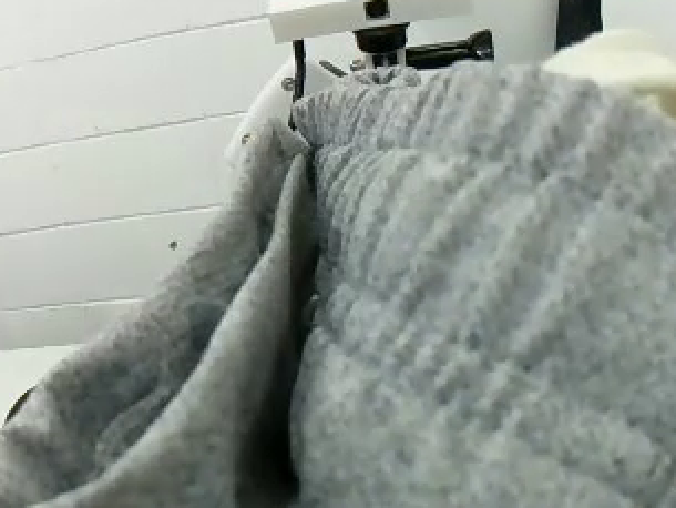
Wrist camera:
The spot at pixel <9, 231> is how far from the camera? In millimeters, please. Estimated at 1758 mm.
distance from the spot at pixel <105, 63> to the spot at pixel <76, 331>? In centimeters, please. The distance is about 61.7 cm.
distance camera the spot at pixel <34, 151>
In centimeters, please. The camera is 171.5 cm from the spot at pixel <34, 151>.
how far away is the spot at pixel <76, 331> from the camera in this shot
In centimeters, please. About 178.9 cm from the camera.
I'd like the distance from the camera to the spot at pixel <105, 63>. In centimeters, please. About 166.4 cm from the camera.
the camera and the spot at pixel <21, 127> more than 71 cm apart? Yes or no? yes
